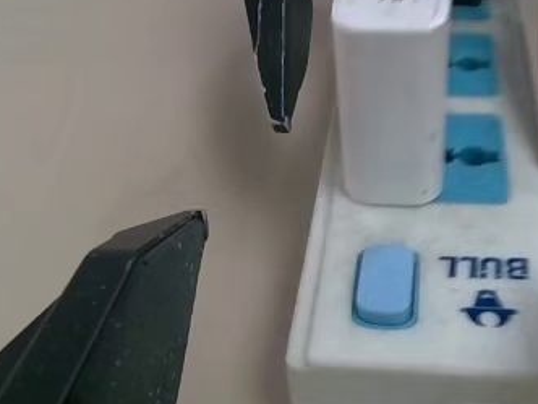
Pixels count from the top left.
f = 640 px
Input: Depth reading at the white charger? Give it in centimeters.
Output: It's 11.9 centimeters away.
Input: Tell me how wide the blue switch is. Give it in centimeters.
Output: 1.2 centimeters, roughly.
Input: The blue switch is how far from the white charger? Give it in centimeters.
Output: Estimated: 3.8 centimeters.
